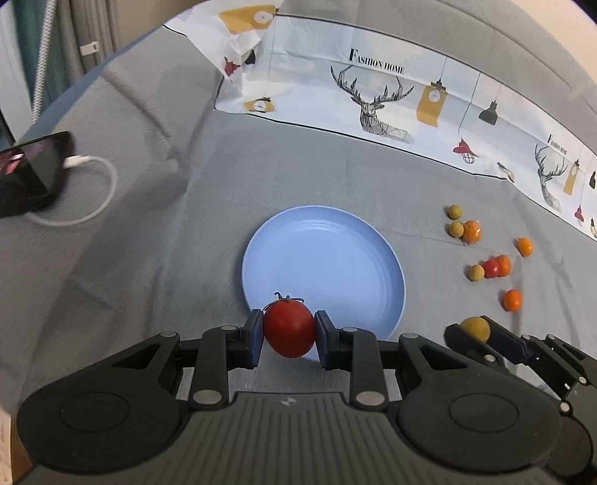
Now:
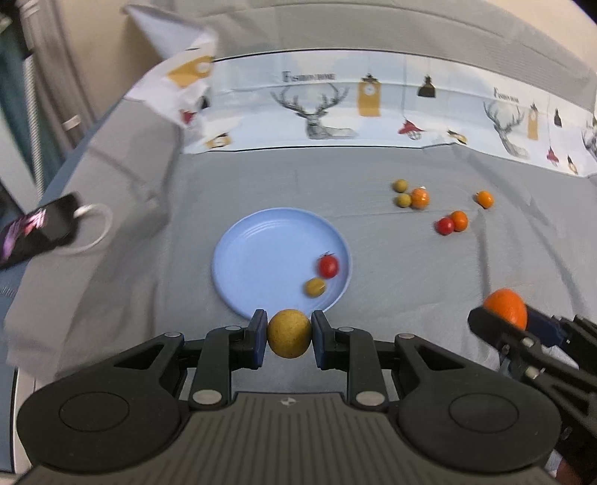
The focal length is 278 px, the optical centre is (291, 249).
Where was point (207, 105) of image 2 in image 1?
[253, 61]
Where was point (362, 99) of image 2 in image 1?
[424, 104]
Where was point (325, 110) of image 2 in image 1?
[383, 103]
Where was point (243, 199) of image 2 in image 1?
[283, 182]
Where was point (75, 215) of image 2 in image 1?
[66, 164]
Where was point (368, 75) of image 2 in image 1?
[438, 81]
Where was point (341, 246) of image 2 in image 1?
[396, 269]
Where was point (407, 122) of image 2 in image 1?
[462, 141]
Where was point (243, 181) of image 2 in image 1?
[284, 160]
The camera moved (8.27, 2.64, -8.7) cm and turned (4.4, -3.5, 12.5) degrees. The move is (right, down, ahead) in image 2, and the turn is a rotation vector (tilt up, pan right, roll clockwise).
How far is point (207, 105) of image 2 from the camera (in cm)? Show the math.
Match in image 1: (253, 61)
Lens distortion: too large to triangulate
Depth: about 61.8 cm
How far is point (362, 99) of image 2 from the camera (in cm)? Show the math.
Match in image 1: (424, 104)
Lens distortion: too large to triangulate
Depth: about 62.7 cm
